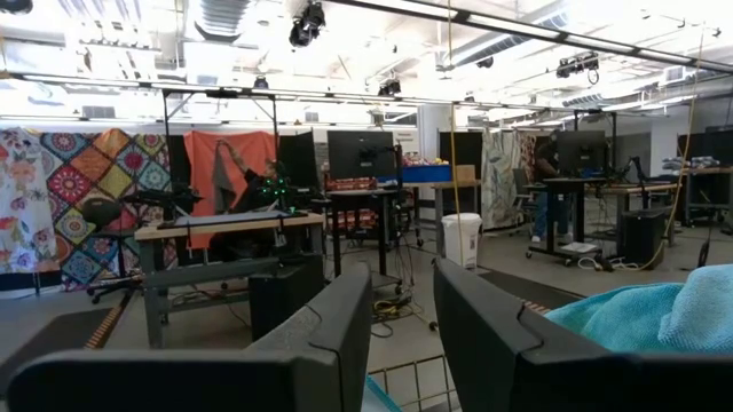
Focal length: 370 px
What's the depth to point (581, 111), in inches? It's about 229.0 in away.
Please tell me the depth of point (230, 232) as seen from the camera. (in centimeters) The depth is 291.9 cm.
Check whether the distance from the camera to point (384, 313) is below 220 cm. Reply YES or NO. NO
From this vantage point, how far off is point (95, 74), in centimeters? Close to 451.7 cm.
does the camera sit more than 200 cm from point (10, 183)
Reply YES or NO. YES
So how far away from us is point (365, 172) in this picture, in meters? It's roughly 3.376 m from the lens.
